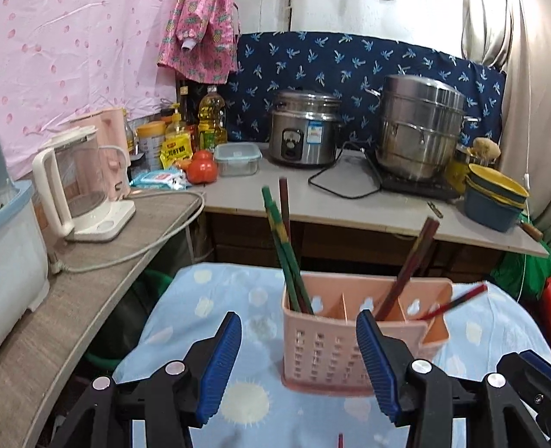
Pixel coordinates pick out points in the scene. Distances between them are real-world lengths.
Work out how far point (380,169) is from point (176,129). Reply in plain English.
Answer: approx 26.7 inches
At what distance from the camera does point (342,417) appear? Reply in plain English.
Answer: Close to 9.7 inches.
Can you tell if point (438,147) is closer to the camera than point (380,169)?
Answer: yes
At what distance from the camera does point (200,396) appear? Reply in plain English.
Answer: Point (200,396) sits about 2.6 inches away.
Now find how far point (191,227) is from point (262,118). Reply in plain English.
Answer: It's about 24.8 inches.
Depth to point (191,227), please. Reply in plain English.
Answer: It's 30.6 inches away.
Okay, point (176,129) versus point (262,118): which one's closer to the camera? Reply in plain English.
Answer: The closer one is point (176,129).
